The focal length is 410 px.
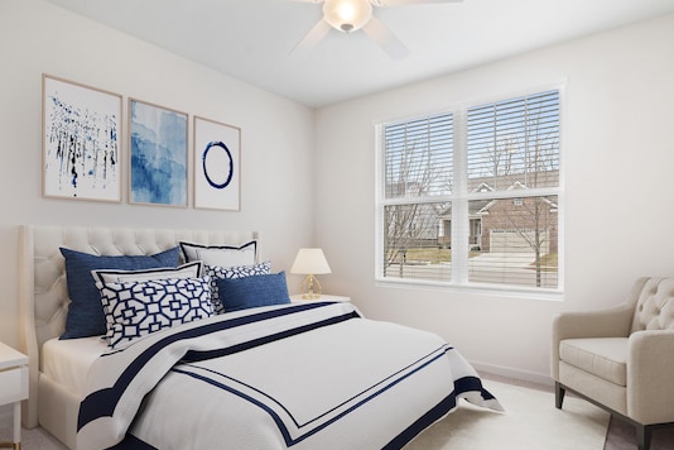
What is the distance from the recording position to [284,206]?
4449 millimetres

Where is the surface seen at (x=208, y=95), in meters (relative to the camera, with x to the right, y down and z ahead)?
(-1.13, -1.14, 3.74)

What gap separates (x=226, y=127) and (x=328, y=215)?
1461 mm

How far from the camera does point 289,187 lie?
14.8 feet

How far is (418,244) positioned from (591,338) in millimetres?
1784

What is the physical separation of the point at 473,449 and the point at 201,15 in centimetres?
319

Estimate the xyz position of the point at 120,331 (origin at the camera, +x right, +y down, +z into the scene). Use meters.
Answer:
(-1.18, 0.58, 2.26)

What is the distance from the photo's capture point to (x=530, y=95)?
3440mm

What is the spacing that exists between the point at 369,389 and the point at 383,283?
8.25ft

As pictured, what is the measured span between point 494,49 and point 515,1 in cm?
69

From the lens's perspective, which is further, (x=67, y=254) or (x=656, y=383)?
(x=67, y=254)

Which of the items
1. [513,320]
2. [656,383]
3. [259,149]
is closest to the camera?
[656,383]

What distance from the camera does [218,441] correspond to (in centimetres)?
137

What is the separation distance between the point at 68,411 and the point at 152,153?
1913 millimetres

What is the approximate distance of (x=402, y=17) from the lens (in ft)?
9.27

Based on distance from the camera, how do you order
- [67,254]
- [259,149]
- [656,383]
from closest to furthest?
[656,383] < [67,254] < [259,149]

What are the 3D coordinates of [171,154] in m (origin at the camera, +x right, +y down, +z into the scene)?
(-1.36, -0.57, 3.44)

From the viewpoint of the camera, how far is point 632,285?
2.87 m

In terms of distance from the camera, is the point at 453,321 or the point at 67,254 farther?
the point at 453,321

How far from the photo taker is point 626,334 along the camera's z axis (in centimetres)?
268

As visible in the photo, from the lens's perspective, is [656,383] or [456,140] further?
[456,140]

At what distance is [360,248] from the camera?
4398 mm

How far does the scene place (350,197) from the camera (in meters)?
4.50
